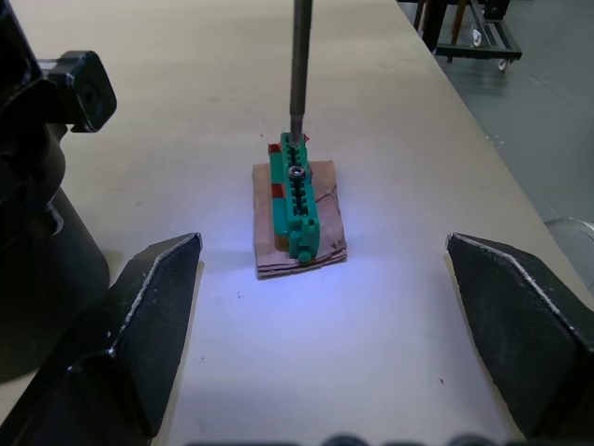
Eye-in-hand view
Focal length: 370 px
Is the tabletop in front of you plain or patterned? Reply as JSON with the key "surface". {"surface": "plain"}
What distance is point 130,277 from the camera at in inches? 2.8
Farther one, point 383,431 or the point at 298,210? point at 298,210
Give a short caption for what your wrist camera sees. Metal shaft over a green part on cardboard
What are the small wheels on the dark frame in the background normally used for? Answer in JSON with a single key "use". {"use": "rolling the frame across the floor"}
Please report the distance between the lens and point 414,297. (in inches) 4.0
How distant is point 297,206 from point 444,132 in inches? 3.4
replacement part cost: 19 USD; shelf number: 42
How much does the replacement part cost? 19 USD
